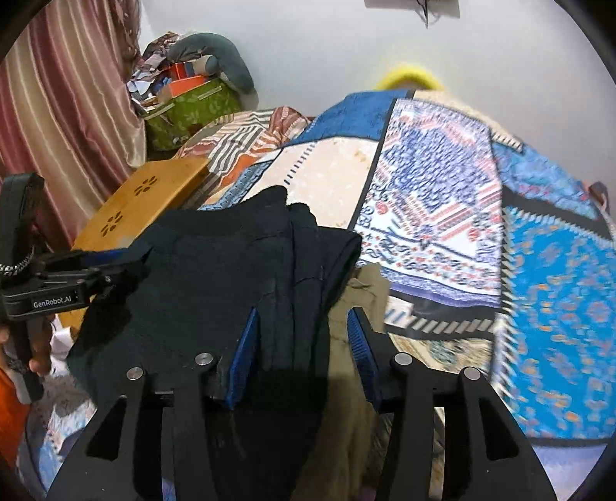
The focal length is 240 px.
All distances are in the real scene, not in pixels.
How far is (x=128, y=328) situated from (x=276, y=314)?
0.464 ft

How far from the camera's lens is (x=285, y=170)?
12.57 inches

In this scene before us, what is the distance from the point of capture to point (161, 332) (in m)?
0.156

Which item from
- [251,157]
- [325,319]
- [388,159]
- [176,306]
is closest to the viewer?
[325,319]

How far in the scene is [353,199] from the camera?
26.7cm

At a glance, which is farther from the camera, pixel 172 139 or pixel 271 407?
pixel 172 139

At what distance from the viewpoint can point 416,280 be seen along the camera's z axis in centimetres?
19.2

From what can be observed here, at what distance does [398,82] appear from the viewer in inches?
35.18

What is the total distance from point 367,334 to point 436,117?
374 mm

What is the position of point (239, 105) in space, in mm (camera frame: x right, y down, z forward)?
(-438, -952, 1314)

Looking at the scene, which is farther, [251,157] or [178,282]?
[251,157]

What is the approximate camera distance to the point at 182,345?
0.485 ft

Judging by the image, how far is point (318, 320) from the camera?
0.467ft

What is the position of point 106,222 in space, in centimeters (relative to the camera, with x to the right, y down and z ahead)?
(-49.4, -7.3, 42.7)

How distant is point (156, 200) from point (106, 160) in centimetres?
112.0

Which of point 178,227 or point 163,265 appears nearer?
point 163,265

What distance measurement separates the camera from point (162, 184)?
46.9 cm

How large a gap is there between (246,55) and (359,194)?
4.532 feet

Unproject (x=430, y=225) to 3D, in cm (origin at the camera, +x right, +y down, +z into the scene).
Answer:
(13.0, -2.7, 22.9)

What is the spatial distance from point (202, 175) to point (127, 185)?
0.283 m

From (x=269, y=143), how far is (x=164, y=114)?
915 mm

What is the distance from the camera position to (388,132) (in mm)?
303

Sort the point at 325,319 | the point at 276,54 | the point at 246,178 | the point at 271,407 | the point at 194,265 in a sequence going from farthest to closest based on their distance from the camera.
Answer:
1. the point at 276,54
2. the point at 246,178
3. the point at 194,265
4. the point at 325,319
5. the point at 271,407
